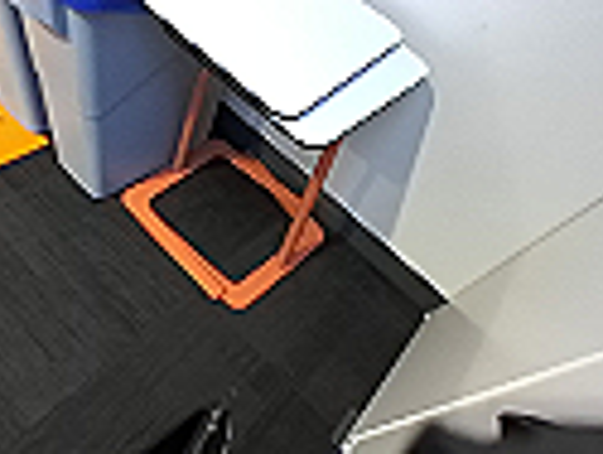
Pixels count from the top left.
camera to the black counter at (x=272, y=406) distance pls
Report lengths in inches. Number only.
Not in view

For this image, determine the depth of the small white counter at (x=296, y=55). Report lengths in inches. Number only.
28.4

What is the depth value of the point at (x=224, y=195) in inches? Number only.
52.6

